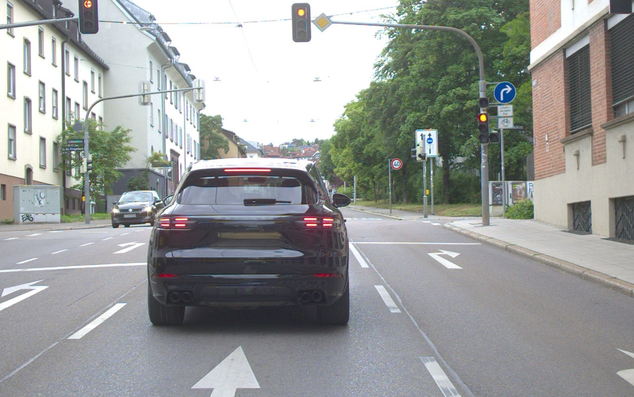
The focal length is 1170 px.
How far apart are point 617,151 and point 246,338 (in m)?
15.3

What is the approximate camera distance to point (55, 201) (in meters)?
50.9

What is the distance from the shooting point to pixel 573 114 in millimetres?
28194

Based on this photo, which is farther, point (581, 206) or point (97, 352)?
point (581, 206)

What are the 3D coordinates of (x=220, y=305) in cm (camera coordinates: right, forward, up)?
(-89, 1071, -98)

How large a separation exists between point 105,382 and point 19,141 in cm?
4729

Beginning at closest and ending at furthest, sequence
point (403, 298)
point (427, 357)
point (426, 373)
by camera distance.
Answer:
1. point (426, 373)
2. point (427, 357)
3. point (403, 298)

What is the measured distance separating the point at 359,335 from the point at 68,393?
3.62 metres

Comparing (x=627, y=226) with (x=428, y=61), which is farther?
(x=428, y=61)

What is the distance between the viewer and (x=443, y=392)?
8.32 meters

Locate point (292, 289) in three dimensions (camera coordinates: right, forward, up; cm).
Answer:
(-22, 1057, -81)

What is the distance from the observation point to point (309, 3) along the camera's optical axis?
31261mm

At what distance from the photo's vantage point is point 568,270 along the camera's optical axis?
18.8 meters

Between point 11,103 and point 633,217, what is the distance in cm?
3569

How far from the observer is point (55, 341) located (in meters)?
10.7

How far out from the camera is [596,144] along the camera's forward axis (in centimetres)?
2593

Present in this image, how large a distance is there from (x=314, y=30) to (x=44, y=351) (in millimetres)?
22175

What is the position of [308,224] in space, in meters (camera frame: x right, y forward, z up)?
(-0.08, 10.70, -0.24)

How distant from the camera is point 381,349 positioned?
33.9 ft

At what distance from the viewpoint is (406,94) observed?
5910 centimetres

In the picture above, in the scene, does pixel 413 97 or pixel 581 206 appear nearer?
pixel 581 206

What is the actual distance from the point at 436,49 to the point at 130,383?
4859 cm

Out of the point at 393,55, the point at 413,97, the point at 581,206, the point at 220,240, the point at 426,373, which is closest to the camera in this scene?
the point at 426,373
